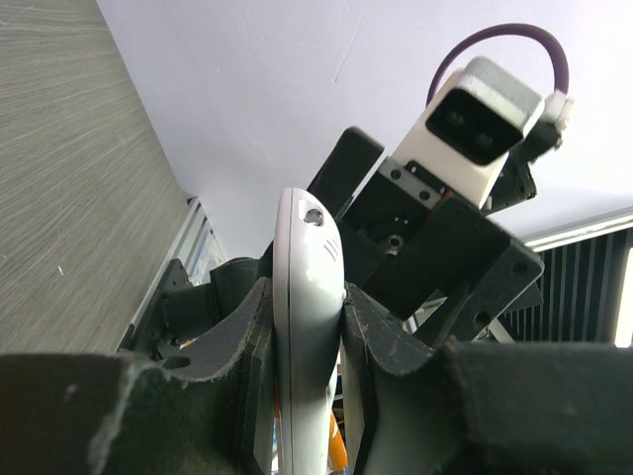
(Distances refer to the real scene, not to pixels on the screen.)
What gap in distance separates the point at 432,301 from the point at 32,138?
355 millimetres

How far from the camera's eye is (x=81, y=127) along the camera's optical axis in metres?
0.41

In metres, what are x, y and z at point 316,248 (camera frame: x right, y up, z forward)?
(0.000, -0.002, 0.100)

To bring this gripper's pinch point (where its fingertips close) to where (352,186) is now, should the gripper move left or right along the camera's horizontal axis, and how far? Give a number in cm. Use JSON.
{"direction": "right", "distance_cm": 2.1}

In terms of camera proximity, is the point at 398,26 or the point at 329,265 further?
the point at 398,26

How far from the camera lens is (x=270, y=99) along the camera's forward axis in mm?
643

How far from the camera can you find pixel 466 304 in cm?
19.7

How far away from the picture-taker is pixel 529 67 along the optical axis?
0.65 m

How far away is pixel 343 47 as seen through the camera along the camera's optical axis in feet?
2.03

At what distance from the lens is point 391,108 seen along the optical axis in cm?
67.2

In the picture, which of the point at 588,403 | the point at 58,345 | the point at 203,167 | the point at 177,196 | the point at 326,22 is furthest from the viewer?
the point at 203,167

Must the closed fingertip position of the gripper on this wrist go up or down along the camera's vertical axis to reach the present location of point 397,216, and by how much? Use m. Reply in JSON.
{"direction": "up", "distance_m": 0.032}

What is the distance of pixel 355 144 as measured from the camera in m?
0.20

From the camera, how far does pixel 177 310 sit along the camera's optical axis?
45.5 cm

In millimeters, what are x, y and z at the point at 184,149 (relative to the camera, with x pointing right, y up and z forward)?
(-229, 154, 666)

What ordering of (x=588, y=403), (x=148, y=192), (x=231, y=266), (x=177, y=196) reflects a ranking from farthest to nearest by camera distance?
(x=177, y=196), (x=148, y=192), (x=231, y=266), (x=588, y=403)

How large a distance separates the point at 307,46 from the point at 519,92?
50.6 centimetres

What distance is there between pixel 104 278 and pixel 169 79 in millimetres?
370

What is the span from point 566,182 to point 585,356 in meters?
0.89

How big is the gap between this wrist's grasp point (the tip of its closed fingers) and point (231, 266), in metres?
0.31

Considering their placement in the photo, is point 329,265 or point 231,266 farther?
point 231,266

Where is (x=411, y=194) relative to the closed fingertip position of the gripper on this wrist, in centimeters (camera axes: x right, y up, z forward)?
(5.6, 4.3, 6.5)

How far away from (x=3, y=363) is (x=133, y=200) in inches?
19.79

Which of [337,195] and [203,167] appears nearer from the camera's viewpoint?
[337,195]

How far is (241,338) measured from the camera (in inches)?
3.50

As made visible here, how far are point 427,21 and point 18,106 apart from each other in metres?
0.56

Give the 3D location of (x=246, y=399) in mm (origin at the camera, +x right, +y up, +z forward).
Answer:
(-14, -32, 77)
